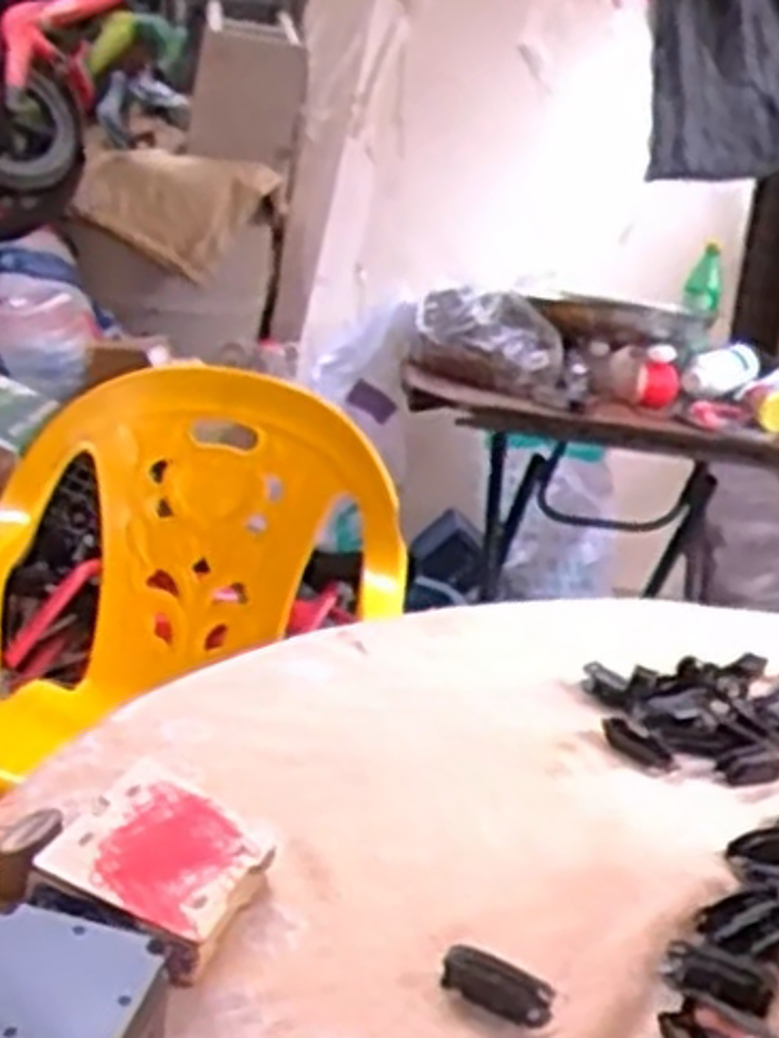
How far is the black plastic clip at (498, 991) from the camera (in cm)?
56.9
